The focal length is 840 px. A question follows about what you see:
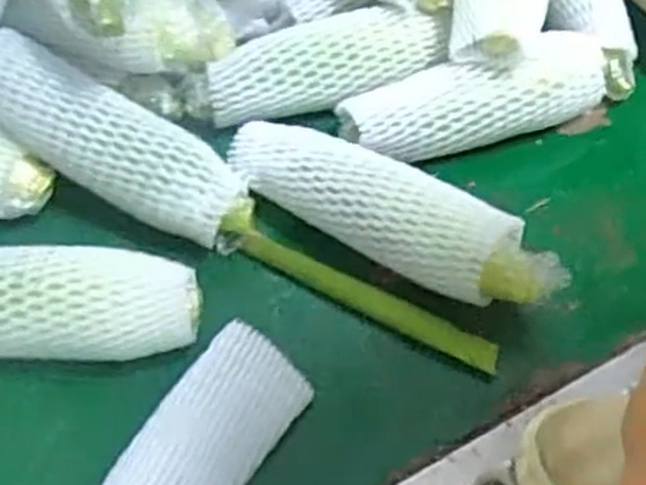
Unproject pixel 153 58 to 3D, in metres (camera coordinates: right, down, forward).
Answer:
(-0.124, -0.135, 0.619)

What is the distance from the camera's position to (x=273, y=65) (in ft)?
2.134

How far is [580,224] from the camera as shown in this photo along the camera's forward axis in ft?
2.029

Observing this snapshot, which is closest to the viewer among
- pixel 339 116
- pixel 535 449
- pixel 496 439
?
pixel 535 449

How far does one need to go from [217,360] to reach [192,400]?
28 millimetres

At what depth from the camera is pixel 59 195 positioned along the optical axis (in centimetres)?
63.1

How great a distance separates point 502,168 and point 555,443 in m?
0.271

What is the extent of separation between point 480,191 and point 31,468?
37.2 centimetres

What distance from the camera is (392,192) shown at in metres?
0.552

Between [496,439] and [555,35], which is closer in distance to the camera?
[496,439]

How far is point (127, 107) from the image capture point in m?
0.588

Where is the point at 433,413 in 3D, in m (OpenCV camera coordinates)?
(0.073, 0.113, 0.553)

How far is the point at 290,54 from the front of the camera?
2.135 ft

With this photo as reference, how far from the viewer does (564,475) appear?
0.445 metres

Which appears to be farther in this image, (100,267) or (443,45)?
(443,45)

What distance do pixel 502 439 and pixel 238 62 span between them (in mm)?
341

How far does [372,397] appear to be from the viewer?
1.848 ft

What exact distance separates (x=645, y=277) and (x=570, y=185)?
0.364 feet

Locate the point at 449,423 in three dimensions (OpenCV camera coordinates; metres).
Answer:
(0.084, 0.120, 0.551)

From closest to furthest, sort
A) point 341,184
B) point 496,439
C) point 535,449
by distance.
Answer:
point 535,449, point 496,439, point 341,184

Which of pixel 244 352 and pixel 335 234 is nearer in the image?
pixel 244 352

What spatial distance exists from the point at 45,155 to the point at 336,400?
0.866ft

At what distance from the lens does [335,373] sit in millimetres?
569
